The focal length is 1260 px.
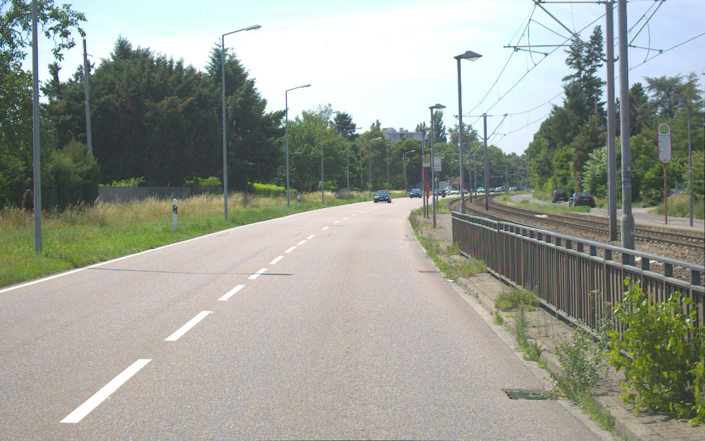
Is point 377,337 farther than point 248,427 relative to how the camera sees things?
Yes

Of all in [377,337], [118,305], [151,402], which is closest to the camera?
[151,402]

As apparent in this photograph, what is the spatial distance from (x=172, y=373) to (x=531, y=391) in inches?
114

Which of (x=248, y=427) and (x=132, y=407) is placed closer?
(x=248, y=427)

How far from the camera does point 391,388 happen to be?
967 centimetres

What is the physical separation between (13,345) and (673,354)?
6.66 m

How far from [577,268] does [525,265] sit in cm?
458

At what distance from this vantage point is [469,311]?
50.0 feet

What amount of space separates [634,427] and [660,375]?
1.61ft

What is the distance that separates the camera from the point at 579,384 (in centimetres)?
927

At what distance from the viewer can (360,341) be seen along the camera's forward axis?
40.7ft

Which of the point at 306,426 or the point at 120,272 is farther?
the point at 120,272

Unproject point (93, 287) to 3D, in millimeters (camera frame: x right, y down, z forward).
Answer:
(-3796, 1059, 18626)

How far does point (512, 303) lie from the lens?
15108 mm

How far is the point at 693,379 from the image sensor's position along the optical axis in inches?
311

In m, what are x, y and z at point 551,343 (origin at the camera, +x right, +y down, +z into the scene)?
(1.85, 1.16, 11.54)

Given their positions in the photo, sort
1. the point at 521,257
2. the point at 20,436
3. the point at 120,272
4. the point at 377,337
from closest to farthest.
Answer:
the point at 20,436
the point at 377,337
the point at 521,257
the point at 120,272

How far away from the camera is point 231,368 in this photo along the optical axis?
10429mm

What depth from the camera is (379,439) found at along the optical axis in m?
7.73

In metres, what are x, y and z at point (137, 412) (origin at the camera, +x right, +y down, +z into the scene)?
(-1.42, 1.30, 8.41)

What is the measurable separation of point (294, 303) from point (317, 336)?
11.0ft

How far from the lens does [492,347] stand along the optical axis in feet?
39.8

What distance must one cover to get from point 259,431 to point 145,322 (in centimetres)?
637
